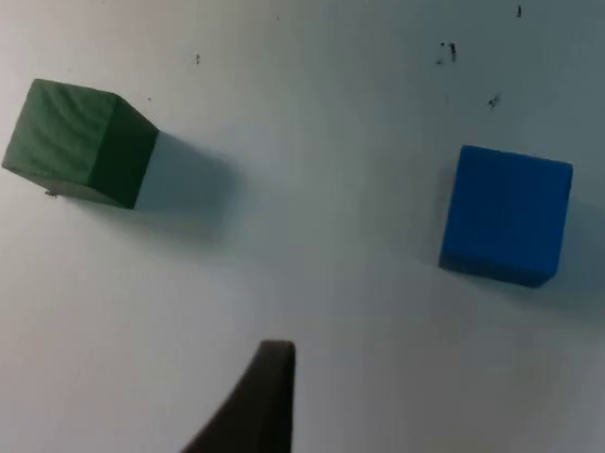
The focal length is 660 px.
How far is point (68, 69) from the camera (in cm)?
40.1
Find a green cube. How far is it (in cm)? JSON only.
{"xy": [77, 143], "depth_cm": 32.8}
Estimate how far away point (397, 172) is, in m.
0.352
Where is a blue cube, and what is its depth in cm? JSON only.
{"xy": [507, 214], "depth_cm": 28.7}
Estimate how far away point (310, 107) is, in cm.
37.0
